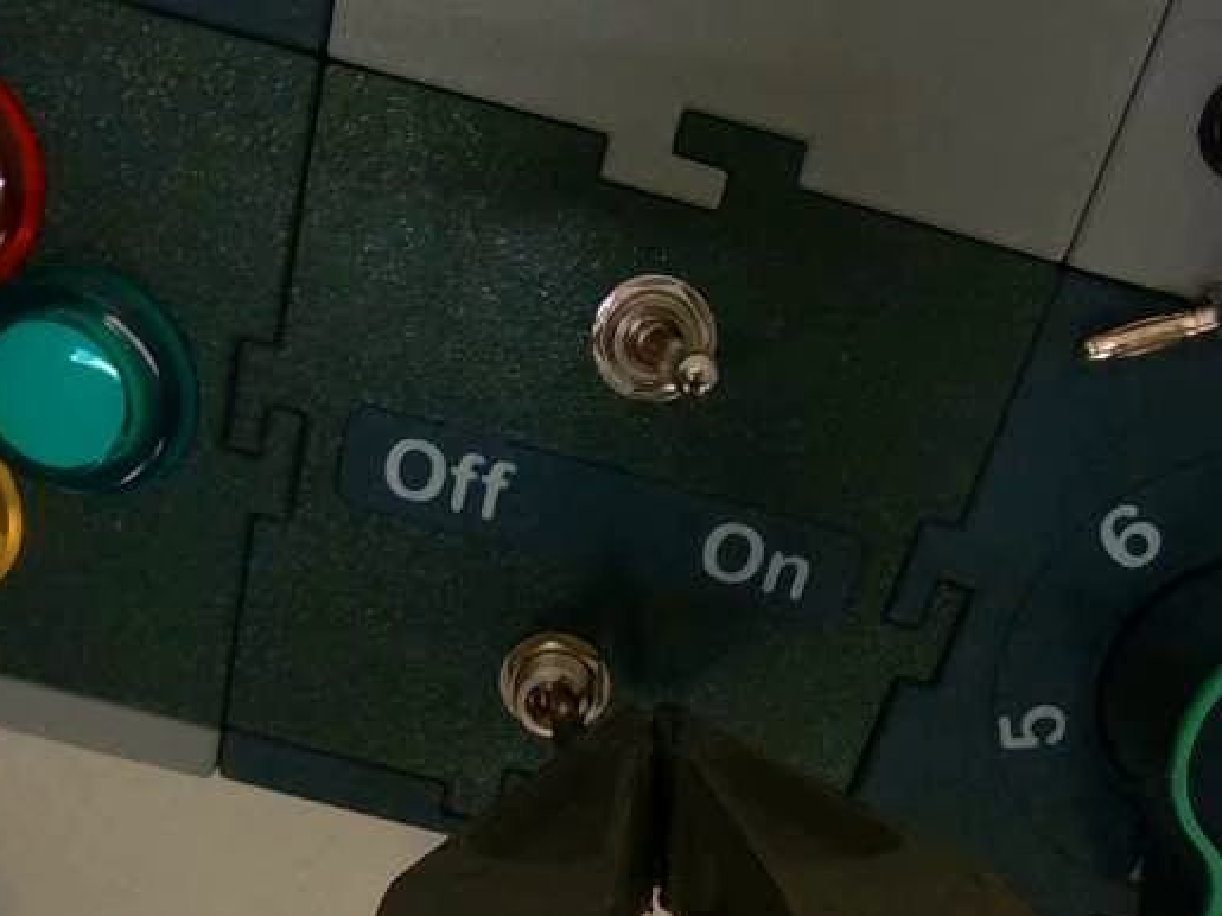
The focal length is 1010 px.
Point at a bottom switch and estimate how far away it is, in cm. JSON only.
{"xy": [556, 689], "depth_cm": 15.3}
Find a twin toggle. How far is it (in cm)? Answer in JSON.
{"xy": [653, 342], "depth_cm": 13.6}
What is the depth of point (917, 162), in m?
0.128
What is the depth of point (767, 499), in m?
0.144
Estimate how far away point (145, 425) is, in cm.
13.8
